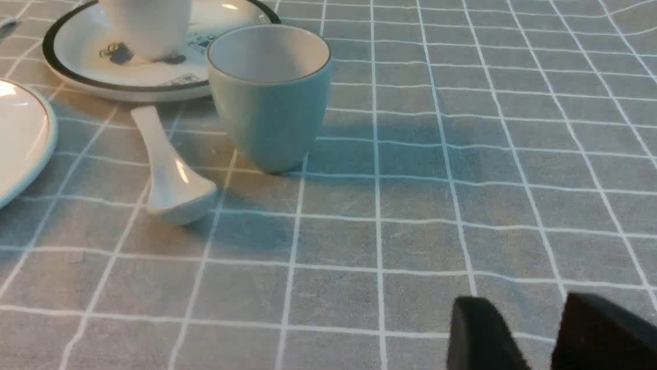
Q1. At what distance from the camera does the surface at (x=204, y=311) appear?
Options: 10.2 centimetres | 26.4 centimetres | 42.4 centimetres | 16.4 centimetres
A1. 26.4 centimetres

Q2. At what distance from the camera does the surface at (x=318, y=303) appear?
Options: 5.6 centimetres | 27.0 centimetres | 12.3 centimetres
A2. 27.0 centimetres

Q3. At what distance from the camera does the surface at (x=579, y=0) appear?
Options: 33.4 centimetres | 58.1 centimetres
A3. 58.1 centimetres

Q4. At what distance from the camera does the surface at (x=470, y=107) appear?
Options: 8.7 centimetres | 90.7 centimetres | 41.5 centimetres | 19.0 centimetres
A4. 41.5 centimetres

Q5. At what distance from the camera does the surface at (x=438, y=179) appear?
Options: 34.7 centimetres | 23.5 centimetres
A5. 34.7 centimetres

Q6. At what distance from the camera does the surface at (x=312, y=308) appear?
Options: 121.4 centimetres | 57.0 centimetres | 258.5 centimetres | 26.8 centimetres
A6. 26.8 centimetres

